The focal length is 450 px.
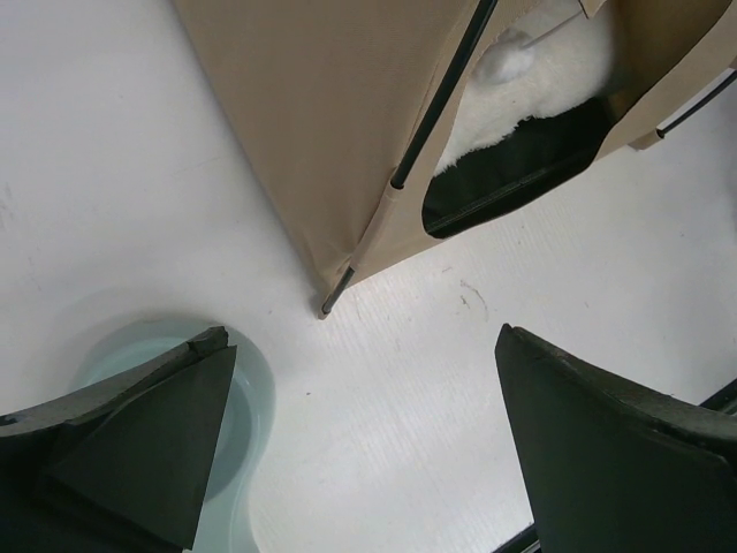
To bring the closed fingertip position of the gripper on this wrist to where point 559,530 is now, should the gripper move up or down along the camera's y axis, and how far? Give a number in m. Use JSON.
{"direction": "down", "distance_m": 0.039}

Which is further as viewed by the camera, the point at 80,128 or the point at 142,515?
the point at 80,128

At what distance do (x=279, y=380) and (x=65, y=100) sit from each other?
11.31 inches

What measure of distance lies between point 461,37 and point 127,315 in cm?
32.6

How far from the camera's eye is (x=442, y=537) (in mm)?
426

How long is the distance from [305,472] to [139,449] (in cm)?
33.7

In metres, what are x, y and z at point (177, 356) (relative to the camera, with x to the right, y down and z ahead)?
(-0.048, 0.018, 0.111)

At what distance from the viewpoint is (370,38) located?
203mm

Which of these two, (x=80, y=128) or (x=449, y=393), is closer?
(x=80, y=128)

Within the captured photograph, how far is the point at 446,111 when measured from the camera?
0.206 m

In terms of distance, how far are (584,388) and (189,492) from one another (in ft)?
0.314

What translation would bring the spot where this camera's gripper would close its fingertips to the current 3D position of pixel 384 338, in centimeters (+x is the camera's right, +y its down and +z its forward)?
(1.3, 3.3, 26.9)

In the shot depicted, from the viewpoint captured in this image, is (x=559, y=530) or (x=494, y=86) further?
(x=494, y=86)

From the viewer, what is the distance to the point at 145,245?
0.371 meters

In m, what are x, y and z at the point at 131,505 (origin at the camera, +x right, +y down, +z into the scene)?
(-0.045, 0.042, 0.085)

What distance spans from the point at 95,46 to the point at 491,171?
1.167 feet

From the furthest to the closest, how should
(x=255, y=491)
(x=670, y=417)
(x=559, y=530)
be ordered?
(x=255, y=491), (x=559, y=530), (x=670, y=417)

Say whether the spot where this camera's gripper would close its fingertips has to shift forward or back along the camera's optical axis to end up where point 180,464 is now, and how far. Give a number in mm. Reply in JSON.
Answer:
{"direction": "back", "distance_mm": 44}

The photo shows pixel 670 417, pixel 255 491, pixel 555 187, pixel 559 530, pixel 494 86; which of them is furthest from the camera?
pixel 555 187

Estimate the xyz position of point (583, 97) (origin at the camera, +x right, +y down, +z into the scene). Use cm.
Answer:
(19.7, -17.3, 41.6)

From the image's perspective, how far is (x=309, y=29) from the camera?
232 mm

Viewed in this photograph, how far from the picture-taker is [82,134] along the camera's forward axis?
0.361 metres

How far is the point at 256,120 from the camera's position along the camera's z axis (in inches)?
12.89

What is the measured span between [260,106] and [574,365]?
0.921 ft

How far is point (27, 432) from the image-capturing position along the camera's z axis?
0.063m

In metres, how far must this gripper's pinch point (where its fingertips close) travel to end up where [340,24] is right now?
0.155

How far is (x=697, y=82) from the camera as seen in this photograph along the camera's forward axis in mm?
374
